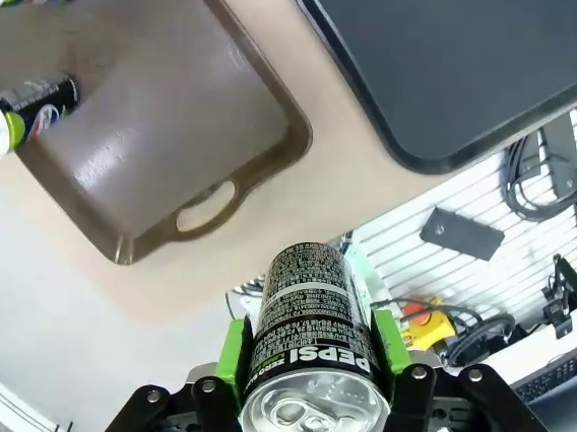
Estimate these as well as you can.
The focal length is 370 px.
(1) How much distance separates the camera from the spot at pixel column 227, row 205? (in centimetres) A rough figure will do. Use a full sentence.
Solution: The estimated depth of the spot at pixel column 227, row 205 from the camera is 36 cm.
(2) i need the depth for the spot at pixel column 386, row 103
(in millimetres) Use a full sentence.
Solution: From the viewpoint of this photo, the spot at pixel column 386, row 103 is 332 mm away.
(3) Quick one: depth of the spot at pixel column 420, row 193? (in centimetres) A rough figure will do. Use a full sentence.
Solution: From the viewpoint of this photo, the spot at pixel column 420, row 193 is 38 cm away.
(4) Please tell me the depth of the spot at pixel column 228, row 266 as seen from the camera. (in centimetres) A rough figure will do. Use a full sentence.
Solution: From the lens, the spot at pixel column 228, row 266 is about 44 cm away.
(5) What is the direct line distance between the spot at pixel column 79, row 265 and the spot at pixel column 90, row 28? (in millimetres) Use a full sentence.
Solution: The 3D distance between the spot at pixel column 79, row 265 and the spot at pixel column 90, row 28 comes to 308 mm.
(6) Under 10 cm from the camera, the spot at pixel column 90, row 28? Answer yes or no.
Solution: No
